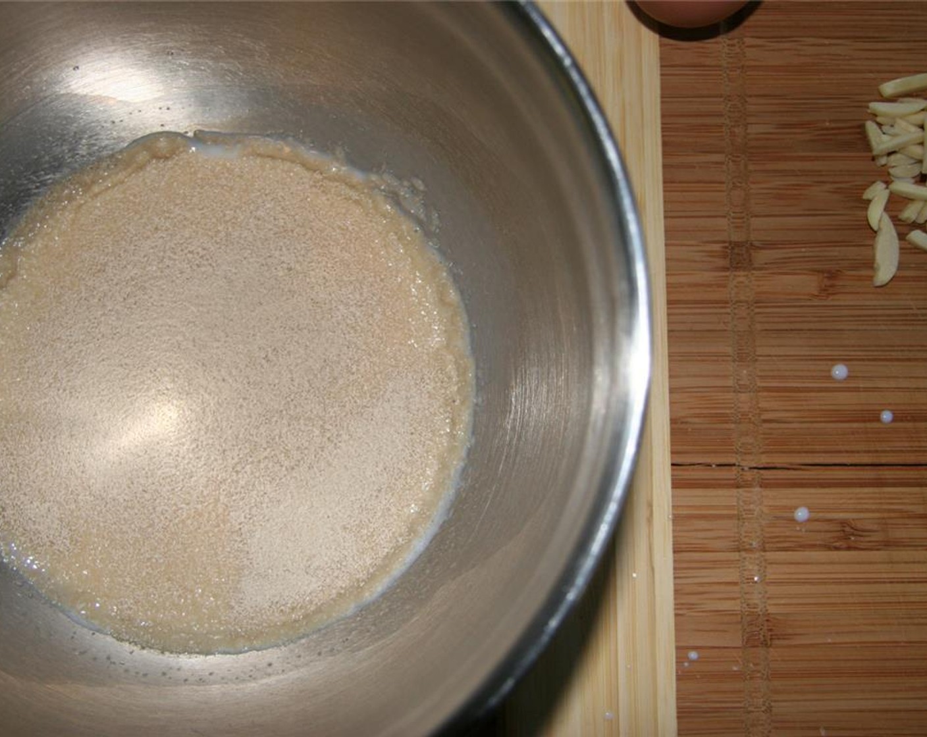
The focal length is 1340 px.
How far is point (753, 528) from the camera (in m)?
0.374
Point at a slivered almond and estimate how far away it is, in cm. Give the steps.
Pixel: (884, 252)
Endpoints: (883, 285), (887, 215)
Span in pixels = √((887 − 883)² + (285 − 215)²) = 70 px
Physical span ≈ 2.0 cm
Depth = focal length × physical span ÷ span in pixels = 1340 × 2.0 ÷ 70 = 38.3 cm
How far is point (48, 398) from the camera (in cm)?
38.0
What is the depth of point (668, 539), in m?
0.370
